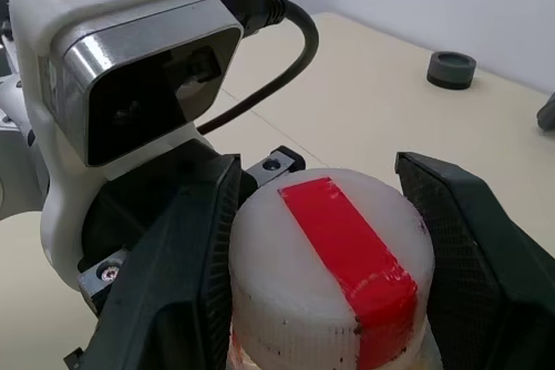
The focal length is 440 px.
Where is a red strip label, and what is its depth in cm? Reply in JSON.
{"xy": [380, 290], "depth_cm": 6.9}
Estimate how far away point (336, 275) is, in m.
0.07
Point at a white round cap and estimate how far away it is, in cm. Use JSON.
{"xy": [330, 254], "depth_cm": 7.5}
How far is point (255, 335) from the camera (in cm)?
7.5
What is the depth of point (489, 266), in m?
0.06
